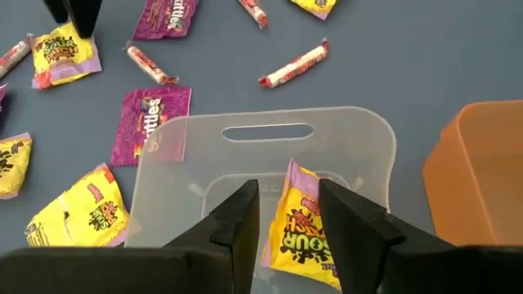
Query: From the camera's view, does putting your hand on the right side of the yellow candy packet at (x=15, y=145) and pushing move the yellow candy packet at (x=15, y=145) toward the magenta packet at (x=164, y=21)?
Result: No.
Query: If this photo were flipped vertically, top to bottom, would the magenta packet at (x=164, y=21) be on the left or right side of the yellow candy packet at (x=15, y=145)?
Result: Right.
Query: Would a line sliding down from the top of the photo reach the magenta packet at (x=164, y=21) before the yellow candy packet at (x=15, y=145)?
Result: Yes.
